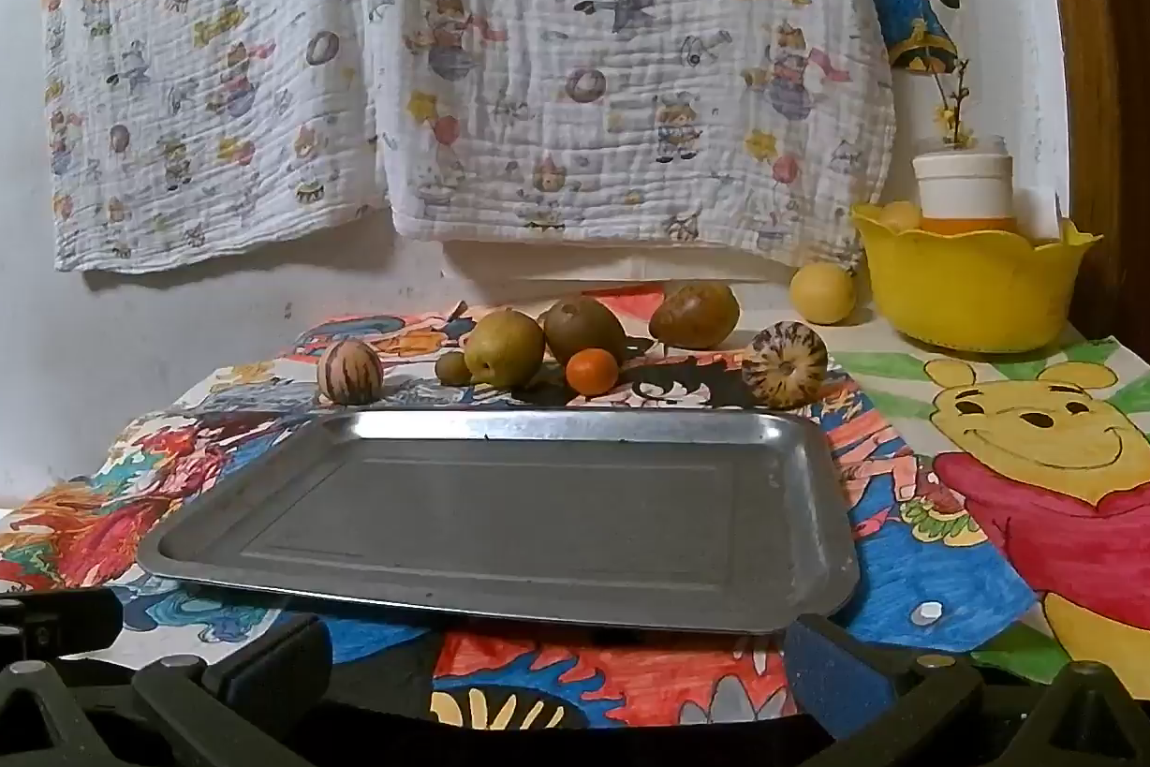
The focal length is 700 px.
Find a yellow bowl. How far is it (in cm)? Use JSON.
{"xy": [970, 289], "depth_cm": 42.2}
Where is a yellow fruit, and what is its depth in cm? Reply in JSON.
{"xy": [822, 291], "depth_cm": 56.4}
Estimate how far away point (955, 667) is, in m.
0.083
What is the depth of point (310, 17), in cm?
56.0
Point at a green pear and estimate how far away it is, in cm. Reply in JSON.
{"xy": [504, 347], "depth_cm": 47.0}
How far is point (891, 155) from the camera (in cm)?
53.8
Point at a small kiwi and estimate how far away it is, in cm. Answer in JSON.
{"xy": [452, 366], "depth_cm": 50.7}
